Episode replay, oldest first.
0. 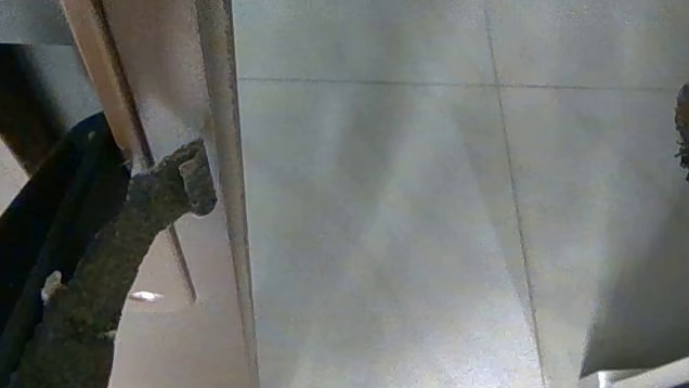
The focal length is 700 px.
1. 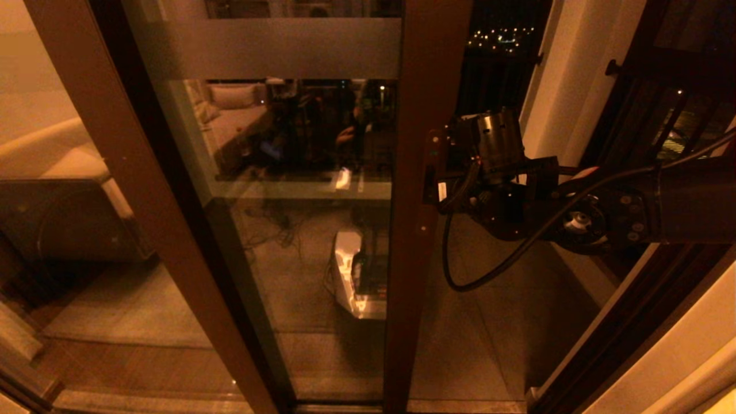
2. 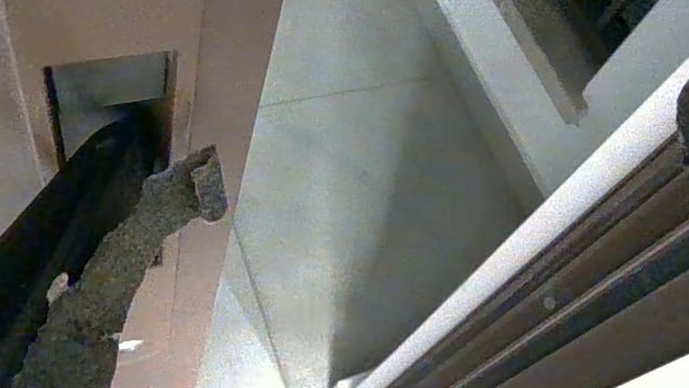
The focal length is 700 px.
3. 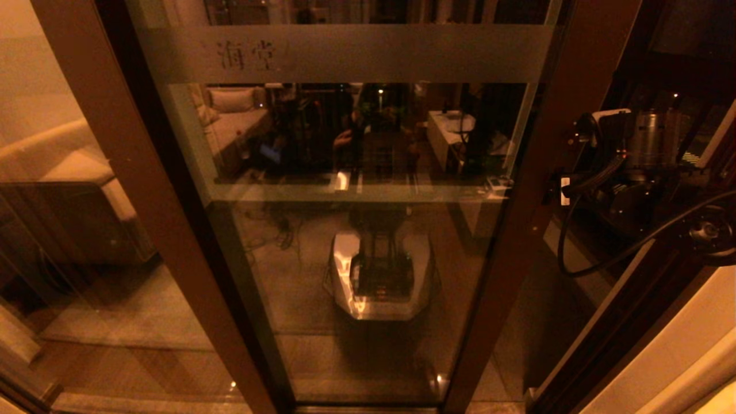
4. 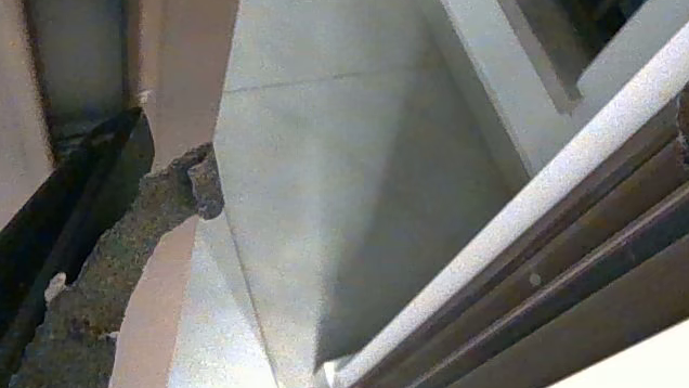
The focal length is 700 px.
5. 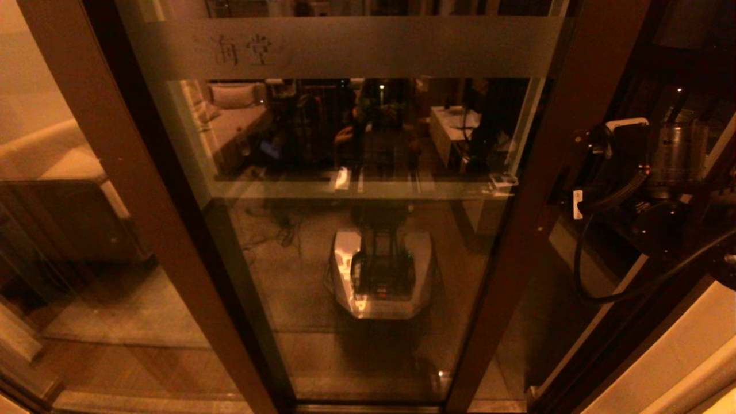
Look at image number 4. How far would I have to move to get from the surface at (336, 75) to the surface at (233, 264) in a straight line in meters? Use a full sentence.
The segment joining the surface at (336, 75) and the surface at (233, 264) has a length of 0.46 m.

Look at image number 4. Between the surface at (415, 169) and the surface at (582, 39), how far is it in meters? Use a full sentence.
The straight-line distance between the surface at (582, 39) and the surface at (415, 169) is 0.42 m.

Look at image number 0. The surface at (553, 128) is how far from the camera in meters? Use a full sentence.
The camera is separated from the surface at (553, 128) by 1.36 m.

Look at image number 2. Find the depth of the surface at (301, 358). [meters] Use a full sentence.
The camera is separated from the surface at (301, 358) by 1.24 m.

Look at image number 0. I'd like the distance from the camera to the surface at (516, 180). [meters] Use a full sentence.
Judging by eye, the surface at (516, 180) is 1.32 m from the camera.

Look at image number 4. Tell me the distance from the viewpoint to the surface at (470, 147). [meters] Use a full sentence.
The camera sees the surface at (470, 147) at a depth of 1.49 m.

